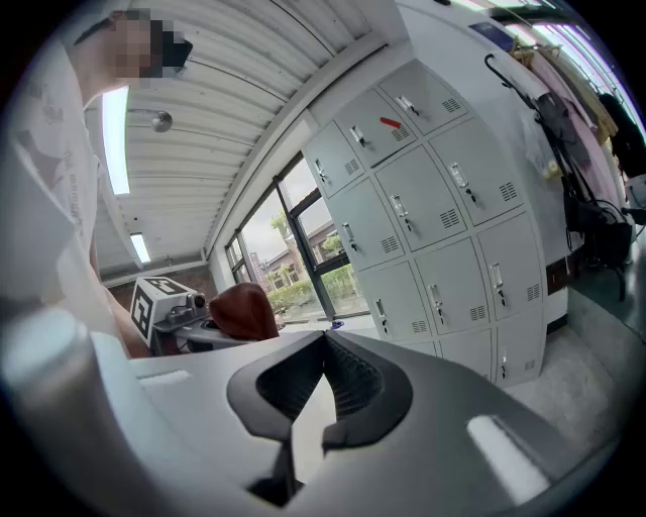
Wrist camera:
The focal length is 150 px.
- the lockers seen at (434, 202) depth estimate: 54.3 cm
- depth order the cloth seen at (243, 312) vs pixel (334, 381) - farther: the cloth seen at (243, 312)
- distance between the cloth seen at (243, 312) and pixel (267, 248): 270.2 cm
